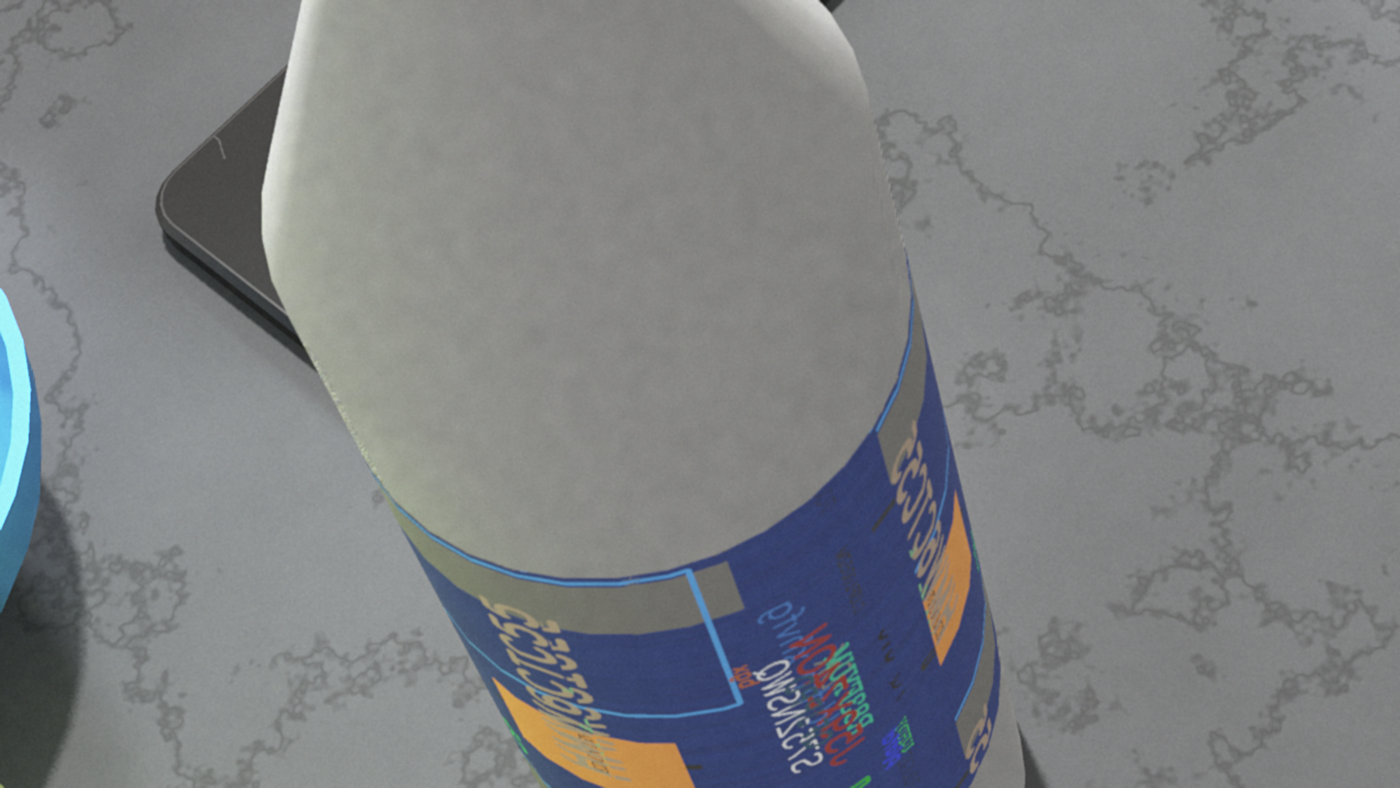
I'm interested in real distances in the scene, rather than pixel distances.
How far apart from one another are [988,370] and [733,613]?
17.8cm

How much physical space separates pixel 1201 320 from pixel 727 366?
0.227 m

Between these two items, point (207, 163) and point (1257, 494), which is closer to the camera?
point (1257, 494)

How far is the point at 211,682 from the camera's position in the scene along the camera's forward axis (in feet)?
1.960

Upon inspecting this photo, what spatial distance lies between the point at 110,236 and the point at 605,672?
24.1 cm

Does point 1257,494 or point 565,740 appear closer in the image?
point 565,740

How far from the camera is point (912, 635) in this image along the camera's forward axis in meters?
0.468

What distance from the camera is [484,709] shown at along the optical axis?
585 millimetres

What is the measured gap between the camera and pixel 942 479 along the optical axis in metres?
0.461

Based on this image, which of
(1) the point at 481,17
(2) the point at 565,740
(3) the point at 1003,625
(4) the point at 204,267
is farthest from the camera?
(4) the point at 204,267

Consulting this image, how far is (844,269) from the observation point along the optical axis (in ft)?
1.305

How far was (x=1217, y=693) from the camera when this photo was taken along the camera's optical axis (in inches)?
22.10

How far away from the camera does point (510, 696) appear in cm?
47.2

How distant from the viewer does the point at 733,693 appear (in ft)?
1.477

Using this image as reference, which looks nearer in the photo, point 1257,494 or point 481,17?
point 481,17

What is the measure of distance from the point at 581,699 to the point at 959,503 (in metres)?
0.063

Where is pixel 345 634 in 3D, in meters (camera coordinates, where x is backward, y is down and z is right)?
(-0.597, 0.043, -0.063)

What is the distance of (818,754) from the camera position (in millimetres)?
473

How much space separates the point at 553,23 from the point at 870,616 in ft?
0.401

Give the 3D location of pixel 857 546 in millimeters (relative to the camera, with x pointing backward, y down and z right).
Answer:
(-438, 20, 20)

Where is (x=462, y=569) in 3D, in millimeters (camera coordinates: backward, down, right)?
(-433, 23, -31)

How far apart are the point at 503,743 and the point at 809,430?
18.5 cm

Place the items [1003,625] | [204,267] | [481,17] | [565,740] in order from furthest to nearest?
[204,267]
[1003,625]
[565,740]
[481,17]
